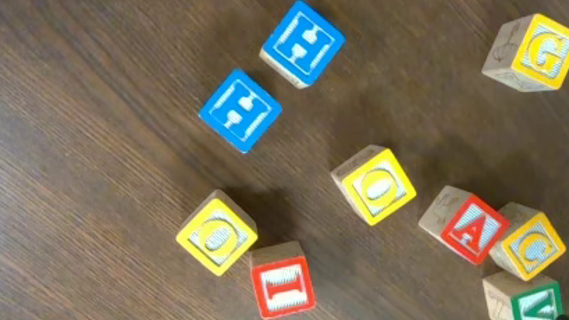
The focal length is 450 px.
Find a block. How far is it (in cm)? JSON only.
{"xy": [219, 233], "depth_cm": 22.9}
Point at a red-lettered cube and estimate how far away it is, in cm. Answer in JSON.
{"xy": [459, 219], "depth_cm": 24.3}
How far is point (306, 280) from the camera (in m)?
0.238
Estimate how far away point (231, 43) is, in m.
0.244
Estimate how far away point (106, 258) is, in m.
0.255
